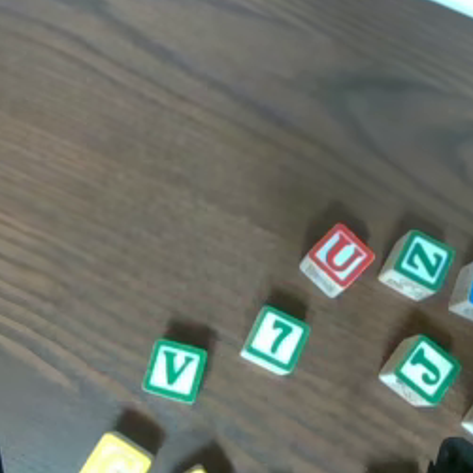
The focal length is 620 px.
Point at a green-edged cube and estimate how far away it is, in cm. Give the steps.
Position in the image: (276, 342)
Edges: (264, 368), (288, 315)
Apparent size = √((288 − 264)² + (368 − 315)²) = 58 px
Actual size ≈ 3.3 cm
Distance = focal length × actual size / apparent size = 620 × 3.3 / 58 = 35.3 cm
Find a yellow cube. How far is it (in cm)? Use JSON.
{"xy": [114, 472], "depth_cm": 33.0}
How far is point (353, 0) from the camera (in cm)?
44.0
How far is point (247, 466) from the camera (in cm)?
36.1
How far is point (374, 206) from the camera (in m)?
0.403
